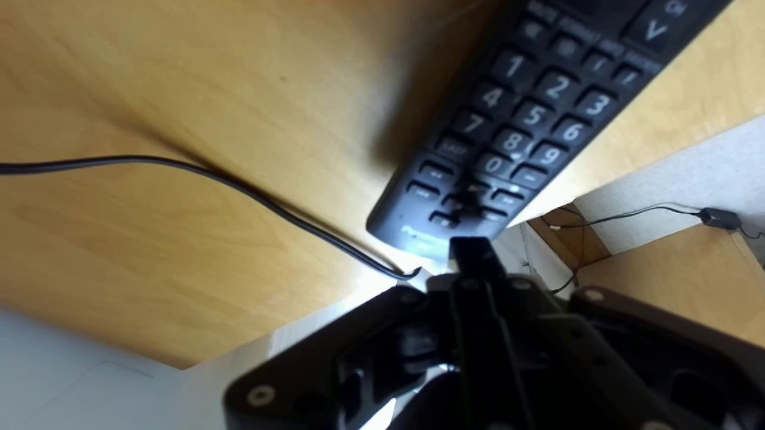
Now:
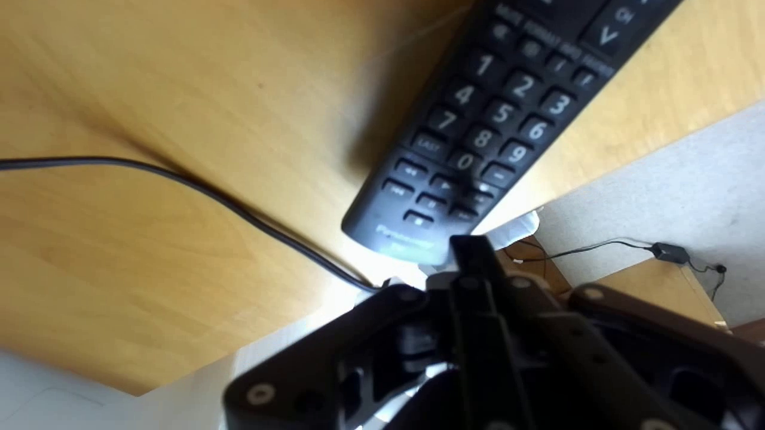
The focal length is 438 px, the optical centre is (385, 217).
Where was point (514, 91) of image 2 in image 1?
[547, 92]
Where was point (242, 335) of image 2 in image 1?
[276, 316]
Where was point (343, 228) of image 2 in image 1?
[368, 228]
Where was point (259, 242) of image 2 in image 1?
[288, 233]
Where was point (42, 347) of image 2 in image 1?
[93, 324]
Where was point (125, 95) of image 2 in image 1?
[149, 97]
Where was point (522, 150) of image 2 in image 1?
[555, 152]
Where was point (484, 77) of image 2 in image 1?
[515, 79]
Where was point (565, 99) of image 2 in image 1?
[604, 99]
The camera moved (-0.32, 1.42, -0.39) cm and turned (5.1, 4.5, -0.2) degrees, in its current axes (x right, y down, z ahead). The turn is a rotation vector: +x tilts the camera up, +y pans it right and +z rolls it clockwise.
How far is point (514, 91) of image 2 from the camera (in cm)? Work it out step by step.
Match in image 1: (547, 92)
Lens distortion: small
With the camera's turn undone = (547, 92) rotated by (-5.1, -4.5, 0.2) degrees = (506, 136)
Disparity in y = 136 - 91 = 45 px
Pixels from centre = 136 - 217 = -81 px
Depth = (focal length * move down - pixels from centre * move ahead) / disparity = (438 * 1.42 - (-81) * (-0.39)) / 45 = (621.96 - 31.59) / 45 = 590.37 / 45 = 13.1 cm
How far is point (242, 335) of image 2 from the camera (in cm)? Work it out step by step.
Match in image 1: (276, 316)
Lens distortion: small
With the camera's turn undone = (276, 316) rotated by (-5.1, -4.5, 0.2) degrees = (235, 360)
Disparity in y = 360 - 335 = 25 px
Pixels from centre = 360 - 217 = 143 px
Depth = (focal length * move down - pixels from centre * move ahead) / disparity = (438 * 1.42 - 143 * (-0.39)) / 25 = (621.96 - (-55.77)) / 25 = 677.73 / 25 = 27.1 cm
